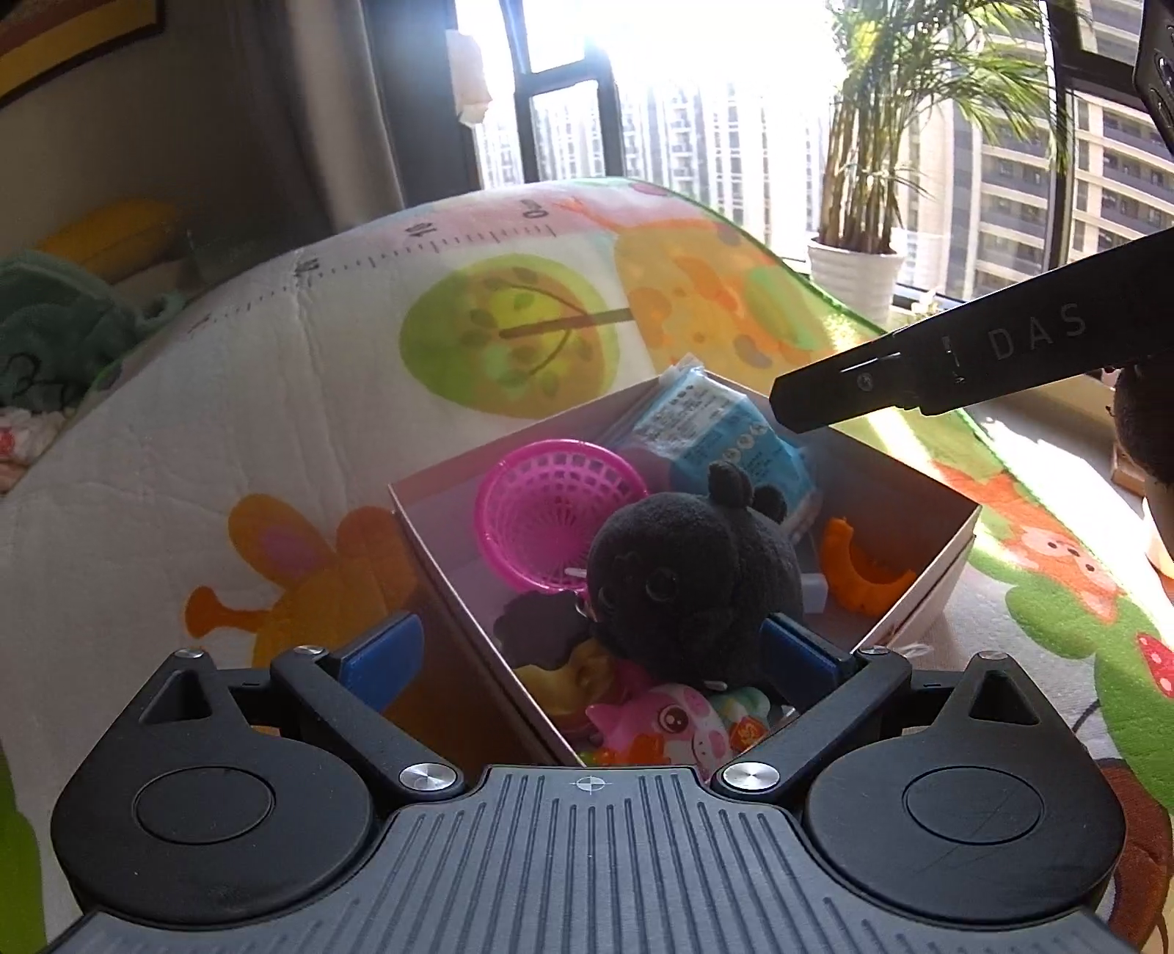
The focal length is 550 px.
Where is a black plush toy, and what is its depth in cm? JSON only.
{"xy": [690, 579], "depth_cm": 16.5}
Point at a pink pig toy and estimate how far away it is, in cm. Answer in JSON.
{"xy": [668, 726], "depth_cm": 15.9}
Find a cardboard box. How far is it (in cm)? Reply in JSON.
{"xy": [918, 592], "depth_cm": 17.1}
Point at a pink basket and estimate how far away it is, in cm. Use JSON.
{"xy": [551, 514], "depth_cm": 24.8}
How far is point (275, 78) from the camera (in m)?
0.484
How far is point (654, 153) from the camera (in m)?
2.265
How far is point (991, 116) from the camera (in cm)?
102.0
